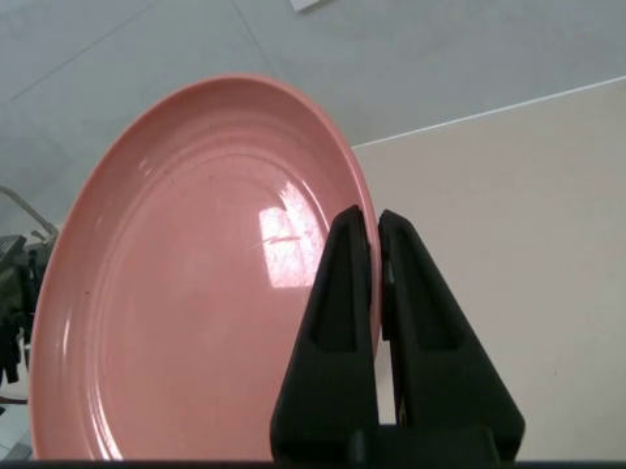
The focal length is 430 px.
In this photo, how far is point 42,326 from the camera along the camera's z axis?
0.644 feet

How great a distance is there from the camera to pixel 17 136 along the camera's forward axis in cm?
115.1

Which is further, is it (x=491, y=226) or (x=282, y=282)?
(x=491, y=226)

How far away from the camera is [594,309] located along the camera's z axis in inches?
14.14

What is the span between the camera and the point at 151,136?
0.198m

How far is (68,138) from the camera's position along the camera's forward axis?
109.7 centimetres

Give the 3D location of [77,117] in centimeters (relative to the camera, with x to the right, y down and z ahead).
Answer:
(-54.4, -27.1, 102.7)

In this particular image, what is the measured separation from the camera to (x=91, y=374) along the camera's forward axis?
0.187m

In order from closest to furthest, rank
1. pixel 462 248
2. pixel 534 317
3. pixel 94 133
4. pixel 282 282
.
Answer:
pixel 282 282
pixel 534 317
pixel 462 248
pixel 94 133

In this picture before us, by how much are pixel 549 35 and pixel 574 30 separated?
0.103 feet

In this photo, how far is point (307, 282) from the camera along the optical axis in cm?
15.2

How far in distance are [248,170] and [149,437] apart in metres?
0.111

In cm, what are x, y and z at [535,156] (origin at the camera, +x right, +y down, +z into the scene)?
(29.6, -10.3, 55.0)

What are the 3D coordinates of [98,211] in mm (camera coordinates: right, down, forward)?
(-100, -11, 207)

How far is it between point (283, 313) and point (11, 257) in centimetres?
69.7

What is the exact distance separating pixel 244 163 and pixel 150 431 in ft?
0.365

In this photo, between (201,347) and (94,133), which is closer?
(201,347)

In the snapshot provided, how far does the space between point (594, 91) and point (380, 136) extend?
1.181 ft

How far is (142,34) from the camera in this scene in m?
0.809

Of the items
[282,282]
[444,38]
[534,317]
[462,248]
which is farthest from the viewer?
[444,38]

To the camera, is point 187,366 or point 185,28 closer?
point 187,366

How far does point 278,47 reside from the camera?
2.499 feet
